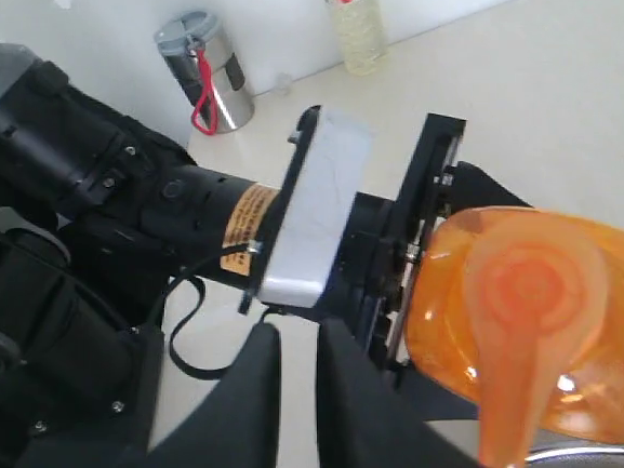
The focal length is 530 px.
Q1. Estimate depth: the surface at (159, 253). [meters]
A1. 0.266 m

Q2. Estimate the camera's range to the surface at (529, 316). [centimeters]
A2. 11.4 cm

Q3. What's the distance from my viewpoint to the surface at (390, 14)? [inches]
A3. 27.5 in

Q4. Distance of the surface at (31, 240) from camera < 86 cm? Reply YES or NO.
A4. YES

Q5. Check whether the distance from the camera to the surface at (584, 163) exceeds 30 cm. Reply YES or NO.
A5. YES

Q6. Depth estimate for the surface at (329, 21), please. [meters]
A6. 0.694 m

